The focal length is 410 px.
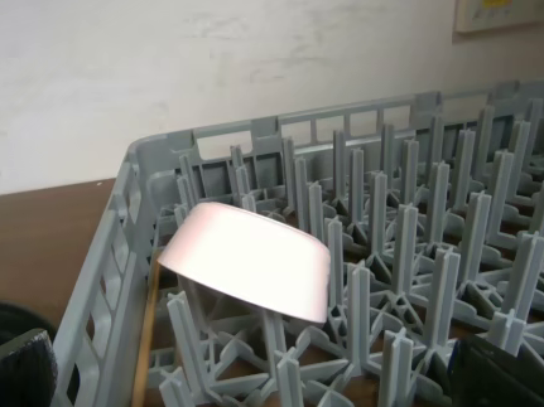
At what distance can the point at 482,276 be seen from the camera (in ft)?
1.103

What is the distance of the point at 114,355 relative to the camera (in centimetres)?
24.4

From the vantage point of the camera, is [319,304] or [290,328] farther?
[290,328]

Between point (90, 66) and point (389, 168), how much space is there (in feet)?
1.358

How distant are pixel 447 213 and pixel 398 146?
0.324ft

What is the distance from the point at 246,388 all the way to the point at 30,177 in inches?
20.20

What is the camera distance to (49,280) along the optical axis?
0.410 m

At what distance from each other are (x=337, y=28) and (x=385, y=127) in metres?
0.197

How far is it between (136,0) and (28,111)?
22.0 centimetres

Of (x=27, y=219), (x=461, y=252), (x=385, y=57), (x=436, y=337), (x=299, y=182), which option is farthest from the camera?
(x=385, y=57)

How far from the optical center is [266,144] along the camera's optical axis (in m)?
0.481

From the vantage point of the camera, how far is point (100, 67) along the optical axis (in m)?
0.545

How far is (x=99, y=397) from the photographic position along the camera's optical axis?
0.703 ft

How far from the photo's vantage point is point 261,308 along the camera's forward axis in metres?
0.235

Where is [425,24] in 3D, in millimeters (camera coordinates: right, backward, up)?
(212, -577, 248)

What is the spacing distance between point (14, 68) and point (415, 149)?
1.706 ft

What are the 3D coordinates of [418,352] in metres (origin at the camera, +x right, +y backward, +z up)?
(0.098, -0.280, -0.100)

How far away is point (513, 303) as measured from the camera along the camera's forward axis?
0.927ft

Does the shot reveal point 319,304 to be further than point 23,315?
No

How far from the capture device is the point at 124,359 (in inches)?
10.29

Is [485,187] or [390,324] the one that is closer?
[390,324]

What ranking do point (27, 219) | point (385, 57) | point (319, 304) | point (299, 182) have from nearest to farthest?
point (319, 304)
point (299, 182)
point (27, 219)
point (385, 57)

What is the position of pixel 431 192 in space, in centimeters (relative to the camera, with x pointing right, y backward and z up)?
(13.5, -35.8, 1.0)
